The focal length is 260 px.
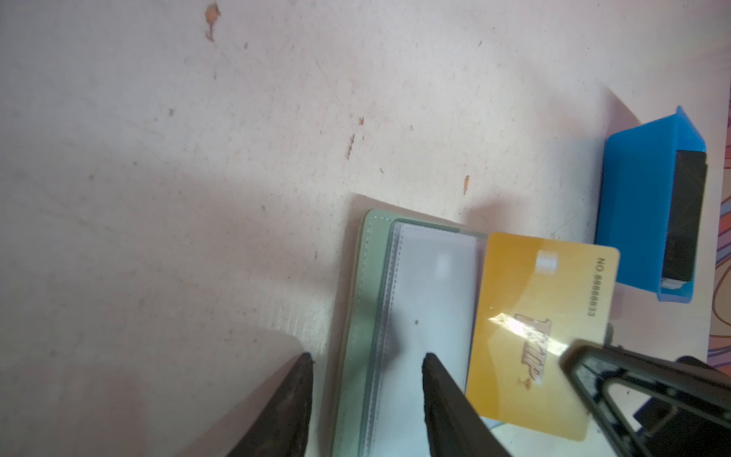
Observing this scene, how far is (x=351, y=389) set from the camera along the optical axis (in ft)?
0.32

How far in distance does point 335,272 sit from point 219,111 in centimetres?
6.5

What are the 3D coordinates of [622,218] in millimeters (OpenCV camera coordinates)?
(197, -4, 197)

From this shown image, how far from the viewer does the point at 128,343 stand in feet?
0.24

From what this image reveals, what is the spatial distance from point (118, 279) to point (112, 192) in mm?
23

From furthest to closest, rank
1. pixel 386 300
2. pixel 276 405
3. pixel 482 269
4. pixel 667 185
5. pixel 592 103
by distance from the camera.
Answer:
pixel 592 103 > pixel 667 185 > pixel 482 269 > pixel 386 300 > pixel 276 405

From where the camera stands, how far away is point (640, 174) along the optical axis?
7.49 inches

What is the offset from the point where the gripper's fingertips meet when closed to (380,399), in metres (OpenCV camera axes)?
(0.006, 0.015, 0.008)

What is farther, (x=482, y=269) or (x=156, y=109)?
(x=482, y=269)

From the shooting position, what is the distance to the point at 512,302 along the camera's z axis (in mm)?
119

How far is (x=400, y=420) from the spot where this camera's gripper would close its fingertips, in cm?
3.2

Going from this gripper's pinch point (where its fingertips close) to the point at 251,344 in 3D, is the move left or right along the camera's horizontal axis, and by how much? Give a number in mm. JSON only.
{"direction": "left", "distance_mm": 39}

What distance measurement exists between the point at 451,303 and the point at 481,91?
0.10 meters

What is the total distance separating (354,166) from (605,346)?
134 mm

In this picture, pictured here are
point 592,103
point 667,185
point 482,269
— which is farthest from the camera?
point 592,103

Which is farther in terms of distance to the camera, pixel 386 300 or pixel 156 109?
pixel 386 300

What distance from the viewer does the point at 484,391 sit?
0.12 metres

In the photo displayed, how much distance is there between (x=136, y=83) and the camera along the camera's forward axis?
0.07m

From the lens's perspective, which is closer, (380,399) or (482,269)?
(380,399)

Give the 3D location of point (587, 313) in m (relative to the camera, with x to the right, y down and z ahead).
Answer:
(0.097, 0.037, 0.113)

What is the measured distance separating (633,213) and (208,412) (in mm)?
280

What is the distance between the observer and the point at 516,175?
154mm

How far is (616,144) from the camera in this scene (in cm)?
20.7

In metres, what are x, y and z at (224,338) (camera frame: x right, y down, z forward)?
(-0.047, 0.035, 0.084)

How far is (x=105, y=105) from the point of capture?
2.68 inches

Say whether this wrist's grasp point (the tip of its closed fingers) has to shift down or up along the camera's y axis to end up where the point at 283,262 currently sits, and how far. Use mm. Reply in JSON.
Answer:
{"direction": "up", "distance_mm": 38}

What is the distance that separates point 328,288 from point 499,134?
12.3 cm
